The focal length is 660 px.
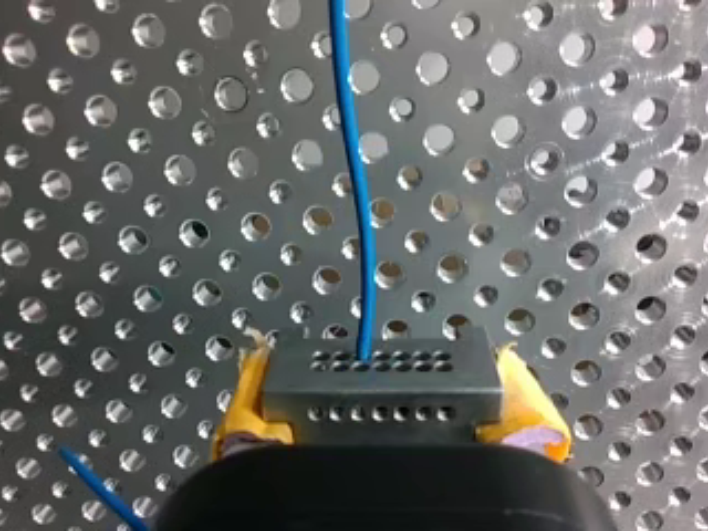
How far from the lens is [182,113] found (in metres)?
0.202

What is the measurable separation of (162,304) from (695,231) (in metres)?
0.169

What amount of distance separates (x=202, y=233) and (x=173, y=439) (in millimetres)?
77

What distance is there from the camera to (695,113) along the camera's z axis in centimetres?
19.0

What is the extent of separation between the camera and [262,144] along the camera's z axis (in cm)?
20.3

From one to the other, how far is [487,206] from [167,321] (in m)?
0.111

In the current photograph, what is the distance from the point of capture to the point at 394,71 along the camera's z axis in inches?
7.62

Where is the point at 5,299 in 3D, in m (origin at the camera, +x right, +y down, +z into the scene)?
(-0.116, 0.012, 0.225)

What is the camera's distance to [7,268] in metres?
0.222

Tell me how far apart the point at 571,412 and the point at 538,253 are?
0.188 ft

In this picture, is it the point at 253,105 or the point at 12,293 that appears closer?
the point at 253,105

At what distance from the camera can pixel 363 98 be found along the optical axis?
196 mm

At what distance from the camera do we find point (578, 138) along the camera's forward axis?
0.639 ft

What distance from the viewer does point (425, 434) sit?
0.114 m

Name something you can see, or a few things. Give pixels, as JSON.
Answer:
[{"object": "blue cable", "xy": [359, 189]}, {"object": "grey connector", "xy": [381, 383]}]

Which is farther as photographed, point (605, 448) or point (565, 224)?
point (605, 448)

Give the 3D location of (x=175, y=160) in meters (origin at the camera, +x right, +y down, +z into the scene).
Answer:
(-0.055, -0.032, 0.207)
